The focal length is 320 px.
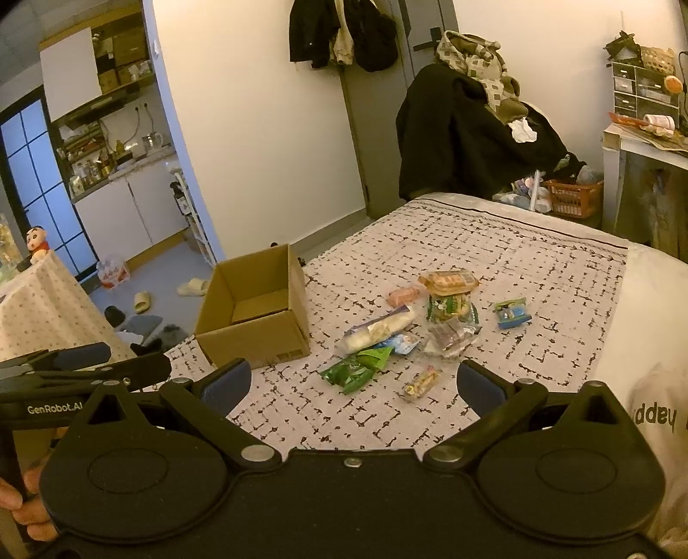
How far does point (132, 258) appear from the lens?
217.2cm

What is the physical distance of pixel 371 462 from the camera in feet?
0.18

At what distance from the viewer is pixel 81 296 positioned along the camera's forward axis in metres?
0.63

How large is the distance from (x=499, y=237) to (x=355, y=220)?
4.573ft

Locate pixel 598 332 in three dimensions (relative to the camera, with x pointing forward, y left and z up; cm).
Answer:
(35.3, -34.6, -7.0)

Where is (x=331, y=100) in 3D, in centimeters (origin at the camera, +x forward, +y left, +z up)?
(157.6, 12.1, 101.4)

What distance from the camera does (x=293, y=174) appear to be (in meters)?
1.60

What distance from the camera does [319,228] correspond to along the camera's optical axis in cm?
182.6

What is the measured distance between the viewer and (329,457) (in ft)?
0.18

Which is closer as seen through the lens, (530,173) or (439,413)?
(439,413)

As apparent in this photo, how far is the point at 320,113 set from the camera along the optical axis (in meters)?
1.57

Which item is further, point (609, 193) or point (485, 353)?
point (609, 193)

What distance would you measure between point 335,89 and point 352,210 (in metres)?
0.74

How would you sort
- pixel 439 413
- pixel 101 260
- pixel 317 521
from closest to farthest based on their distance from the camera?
pixel 317 521, pixel 439 413, pixel 101 260

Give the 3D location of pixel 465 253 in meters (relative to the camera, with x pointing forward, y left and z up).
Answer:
(0.610, -0.224, 0.060)

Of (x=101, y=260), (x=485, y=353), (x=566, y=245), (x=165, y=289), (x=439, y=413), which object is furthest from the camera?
(x=101, y=260)

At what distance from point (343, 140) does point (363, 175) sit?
25.4 cm

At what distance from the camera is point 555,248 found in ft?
1.79

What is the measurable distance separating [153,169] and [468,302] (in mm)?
2560

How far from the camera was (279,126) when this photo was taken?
1.46m

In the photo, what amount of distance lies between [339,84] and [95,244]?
7.099ft

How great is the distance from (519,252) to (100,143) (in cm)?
313.1

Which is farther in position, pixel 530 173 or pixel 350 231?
pixel 350 231
